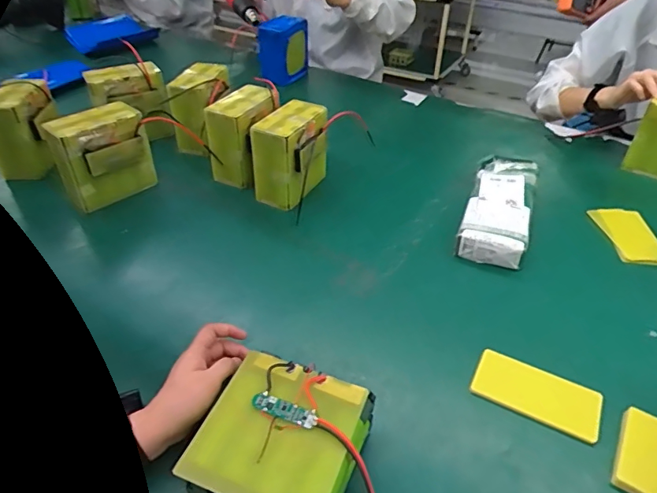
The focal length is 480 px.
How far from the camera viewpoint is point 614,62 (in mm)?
1100

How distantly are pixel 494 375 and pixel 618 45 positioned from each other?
0.925 meters

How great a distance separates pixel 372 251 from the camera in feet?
2.519

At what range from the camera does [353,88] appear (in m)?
1.293

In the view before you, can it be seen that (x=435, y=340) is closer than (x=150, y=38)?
Yes

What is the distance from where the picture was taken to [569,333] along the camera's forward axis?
646 millimetres

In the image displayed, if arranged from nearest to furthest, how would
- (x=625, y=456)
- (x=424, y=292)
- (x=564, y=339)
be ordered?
(x=625, y=456) → (x=564, y=339) → (x=424, y=292)

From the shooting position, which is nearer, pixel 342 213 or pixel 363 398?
pixel 363 398

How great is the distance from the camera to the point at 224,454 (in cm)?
42.1

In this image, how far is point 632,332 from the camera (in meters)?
0.635

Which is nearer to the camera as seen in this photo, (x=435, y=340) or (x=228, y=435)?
(x=228, y=435)

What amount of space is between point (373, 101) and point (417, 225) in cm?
56.4

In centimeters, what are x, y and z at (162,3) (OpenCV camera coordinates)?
(-52.7, -77.2, 151.4)

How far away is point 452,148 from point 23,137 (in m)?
0.824

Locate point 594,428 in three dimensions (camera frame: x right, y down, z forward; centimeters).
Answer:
(29.1, 20.0, 52.2)

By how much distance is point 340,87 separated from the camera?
4.226 feet

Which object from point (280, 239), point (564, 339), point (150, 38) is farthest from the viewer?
point (150, 38)

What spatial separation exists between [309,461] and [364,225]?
1.489 feet

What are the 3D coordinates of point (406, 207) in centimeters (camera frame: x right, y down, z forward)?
(13.7, -6.9, 84.0)

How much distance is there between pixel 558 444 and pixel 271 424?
0.311 meters

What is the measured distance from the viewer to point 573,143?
3.508 ft

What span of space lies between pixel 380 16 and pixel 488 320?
92.6 cm

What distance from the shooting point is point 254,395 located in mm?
461
